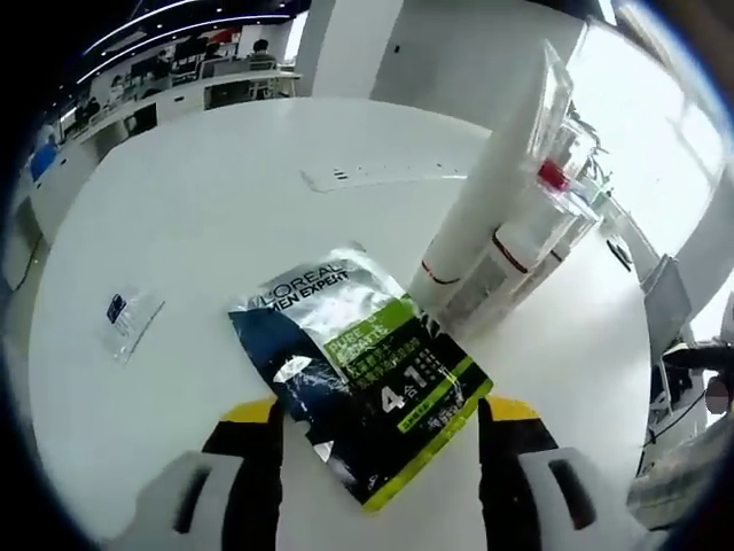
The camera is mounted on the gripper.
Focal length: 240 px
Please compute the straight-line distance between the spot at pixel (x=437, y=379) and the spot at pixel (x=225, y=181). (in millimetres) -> Straight line: 294 mm.
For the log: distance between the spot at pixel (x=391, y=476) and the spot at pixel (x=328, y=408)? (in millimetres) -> About 53 mm.
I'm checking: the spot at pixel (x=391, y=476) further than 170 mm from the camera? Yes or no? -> No
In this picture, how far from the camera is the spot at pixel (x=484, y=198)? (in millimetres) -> About 101 mm from the camera.
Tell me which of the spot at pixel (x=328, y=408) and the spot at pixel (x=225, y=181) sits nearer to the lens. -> I'd say the spot at pixel (x=328, y=408).
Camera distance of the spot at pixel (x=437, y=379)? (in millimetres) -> 144 mm or so.
